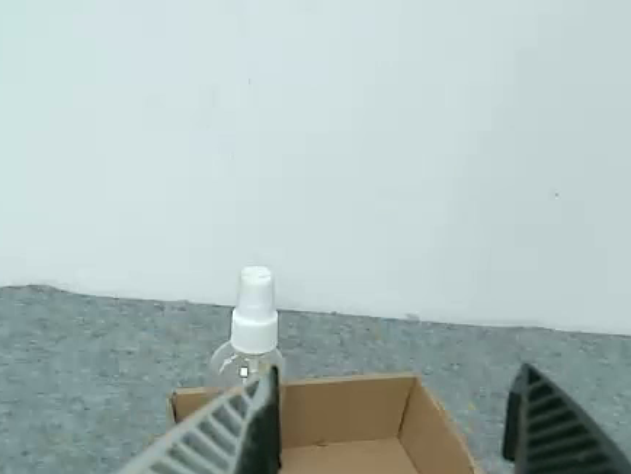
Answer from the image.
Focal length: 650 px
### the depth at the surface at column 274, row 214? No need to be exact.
around 62cm

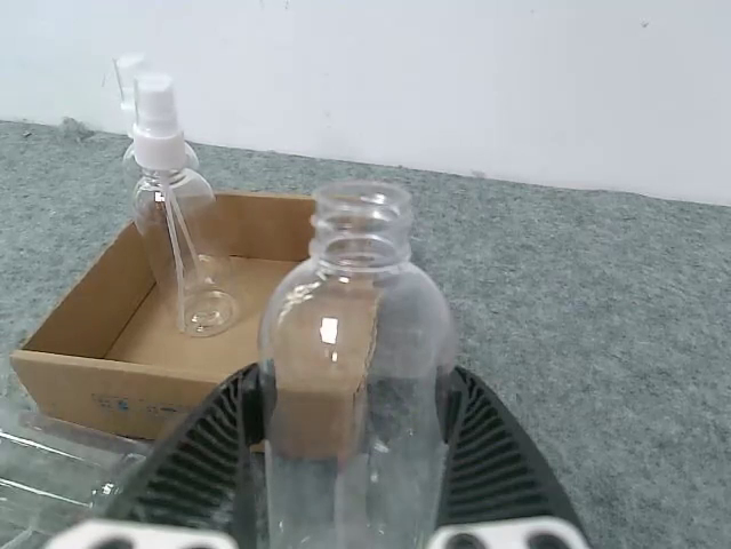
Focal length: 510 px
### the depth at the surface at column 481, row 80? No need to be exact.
around 51cm

